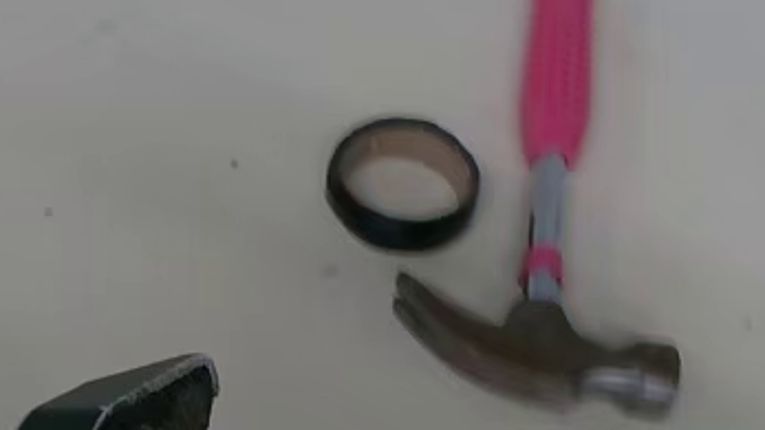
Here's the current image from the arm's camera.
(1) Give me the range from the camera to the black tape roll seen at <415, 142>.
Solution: The black tape roll seen at <415, 142> sits about 25.2 centimeters away.
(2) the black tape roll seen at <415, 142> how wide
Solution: About 4.3 centimeters.
